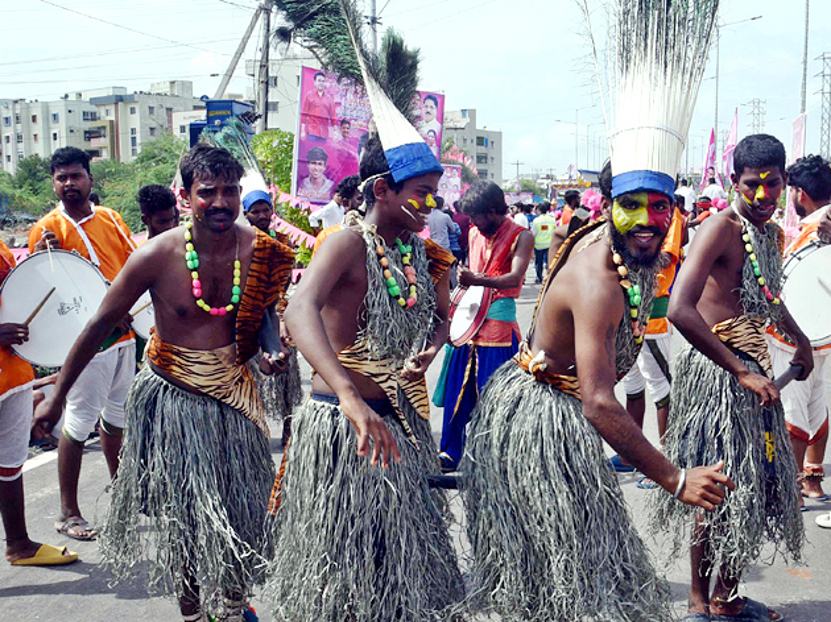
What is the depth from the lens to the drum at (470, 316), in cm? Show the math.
Opposite edges: (476, 285), (460, 346)
Actual span across the view ≈ 41.0 cm
Span in the image = sqrt((476 - 460)^2 + (346 - 285)^2) = 63 px
Focal length ≈ 1000 px
Depth = focal length * actual span / span in the image = 1000 * 41.0 / 63 = 650.8 cm
